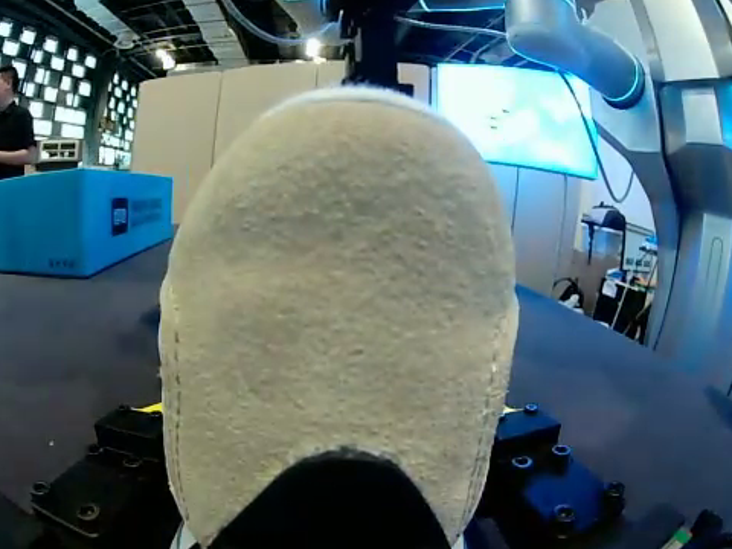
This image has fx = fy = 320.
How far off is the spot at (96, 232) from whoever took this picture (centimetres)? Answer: It's about 31 cm away.
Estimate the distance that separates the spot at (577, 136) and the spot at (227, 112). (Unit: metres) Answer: Looks like 2.41 m.
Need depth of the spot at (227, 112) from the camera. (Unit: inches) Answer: It's 81 in away.
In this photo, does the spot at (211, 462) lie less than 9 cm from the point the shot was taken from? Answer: Yes
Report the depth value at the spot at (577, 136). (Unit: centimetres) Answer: I'd say 147 cm.
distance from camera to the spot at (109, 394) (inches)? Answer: I'd estimate 5 in.
